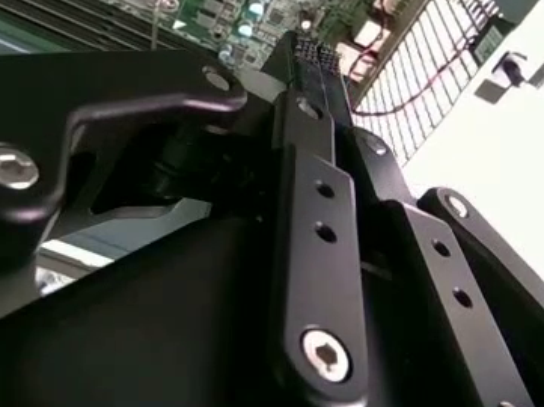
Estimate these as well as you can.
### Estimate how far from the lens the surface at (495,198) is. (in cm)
45.2 cm

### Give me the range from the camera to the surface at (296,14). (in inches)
13.4 in

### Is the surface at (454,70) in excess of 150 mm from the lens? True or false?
true

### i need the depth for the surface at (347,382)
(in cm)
6.9 cm

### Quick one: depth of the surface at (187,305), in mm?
77 mm

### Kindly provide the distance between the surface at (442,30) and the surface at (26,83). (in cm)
22.2 cm

